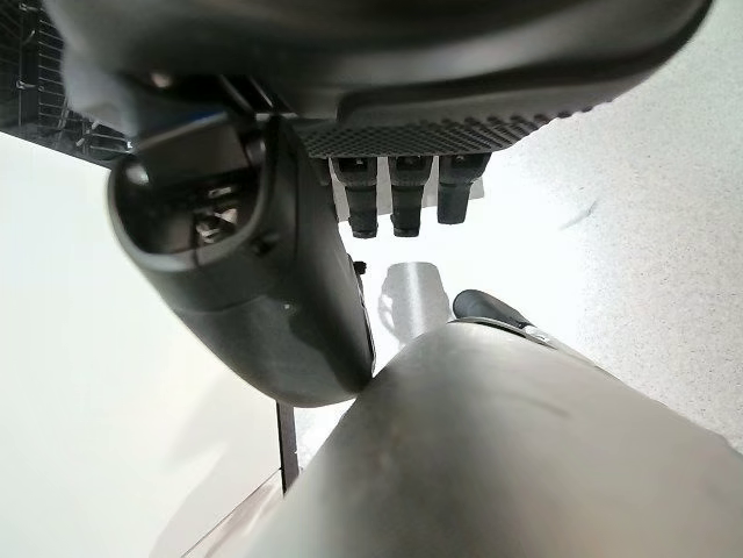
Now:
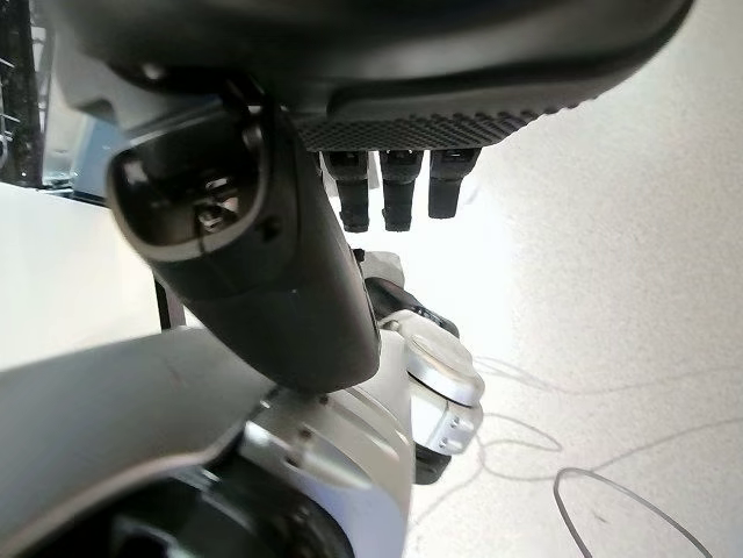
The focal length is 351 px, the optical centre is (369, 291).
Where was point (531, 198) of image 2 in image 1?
[659, 205]
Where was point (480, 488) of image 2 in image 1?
hidden
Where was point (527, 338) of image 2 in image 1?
[650, 362]
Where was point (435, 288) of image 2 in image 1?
[541, 301]
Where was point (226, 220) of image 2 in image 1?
on the gripper
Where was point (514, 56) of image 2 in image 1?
on the gripper
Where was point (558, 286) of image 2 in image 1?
[691, 305]
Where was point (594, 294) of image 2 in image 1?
[735, 316]
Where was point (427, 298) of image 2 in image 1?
[532, 310]
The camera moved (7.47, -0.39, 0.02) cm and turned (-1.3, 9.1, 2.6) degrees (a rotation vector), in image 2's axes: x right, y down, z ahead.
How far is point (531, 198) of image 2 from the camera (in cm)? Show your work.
In image 1: (659, 205)
Lens distortion: small
Corrected for the turn = (659, 205) rotated by (1.3, -9.1, -2.6) degrees = (573, 195)
Disparity in x = 573 - 531 = 42 px
Pixels from centre = 573 - 369 = 204 px
Depth = (focal length * move right - pixels from centre * move ahead) / disparity = (351 * 7.47 - 204 * 0.02) / 42 = (2621.97 - 4.08) / 42 = 2617.89 / 42 = 62.3 cm
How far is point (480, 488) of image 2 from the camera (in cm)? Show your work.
In image 1: hidden, so can't triangulate
Estimated depth: about 63.6 cm
